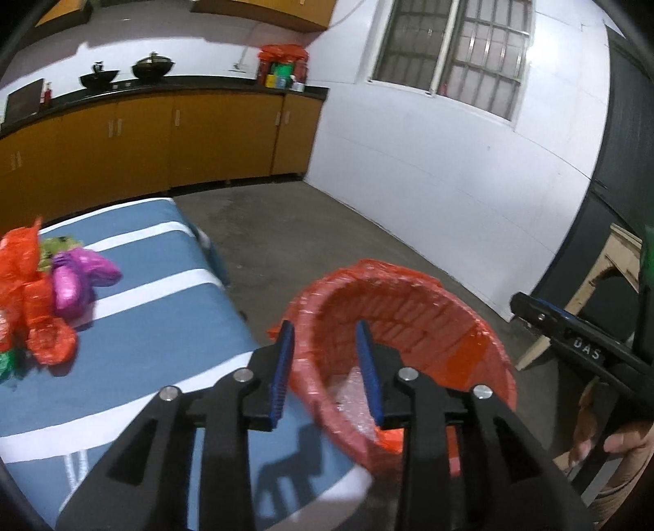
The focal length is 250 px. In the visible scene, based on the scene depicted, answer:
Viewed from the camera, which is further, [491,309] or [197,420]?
[491,309]

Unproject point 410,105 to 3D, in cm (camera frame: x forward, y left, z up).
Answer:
(122.7, -51.3, 97.5)

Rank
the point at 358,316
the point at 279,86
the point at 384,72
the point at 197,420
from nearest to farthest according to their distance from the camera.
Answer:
the point at 197,420 → the point at 358,316 → the point at 384,72 → the point at 279,86

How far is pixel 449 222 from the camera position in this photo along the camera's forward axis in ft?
4.240

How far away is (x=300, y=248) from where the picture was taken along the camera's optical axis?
1257 millimetres

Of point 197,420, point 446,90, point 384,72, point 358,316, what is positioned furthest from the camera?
point 384,72

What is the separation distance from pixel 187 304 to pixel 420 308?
310mm

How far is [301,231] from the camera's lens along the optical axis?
1.395 metres

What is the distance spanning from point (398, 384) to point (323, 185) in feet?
6.576

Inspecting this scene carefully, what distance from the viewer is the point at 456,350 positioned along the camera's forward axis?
32.0cm

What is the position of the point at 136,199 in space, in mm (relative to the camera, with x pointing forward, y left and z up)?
(1214, 1201, 424)

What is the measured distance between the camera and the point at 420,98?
1.167 m

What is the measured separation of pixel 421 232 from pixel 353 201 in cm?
57.1

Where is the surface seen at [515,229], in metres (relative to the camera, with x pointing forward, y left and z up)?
(1.007, -0.967, 0.190)

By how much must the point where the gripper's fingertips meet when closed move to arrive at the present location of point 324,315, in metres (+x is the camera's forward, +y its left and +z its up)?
(0.146, 0.001, -0.019)

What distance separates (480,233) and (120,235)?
1.445 metres

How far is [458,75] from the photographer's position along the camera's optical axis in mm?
1090

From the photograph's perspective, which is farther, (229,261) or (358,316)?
(229,261)

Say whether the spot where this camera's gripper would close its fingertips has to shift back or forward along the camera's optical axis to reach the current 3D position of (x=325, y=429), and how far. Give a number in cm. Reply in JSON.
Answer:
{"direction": "forward", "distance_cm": 2.6}

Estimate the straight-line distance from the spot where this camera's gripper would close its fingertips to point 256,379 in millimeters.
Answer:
63

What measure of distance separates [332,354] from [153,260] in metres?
0.285

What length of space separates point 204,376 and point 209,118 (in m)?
1.597

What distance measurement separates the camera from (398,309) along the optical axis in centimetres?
36.4

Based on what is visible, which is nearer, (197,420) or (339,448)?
(197,420)

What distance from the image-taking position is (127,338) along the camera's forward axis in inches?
6.61

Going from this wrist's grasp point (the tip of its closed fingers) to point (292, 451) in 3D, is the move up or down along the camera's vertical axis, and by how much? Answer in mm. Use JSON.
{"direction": "down", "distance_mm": 91}

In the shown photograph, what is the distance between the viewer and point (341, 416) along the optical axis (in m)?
0.164
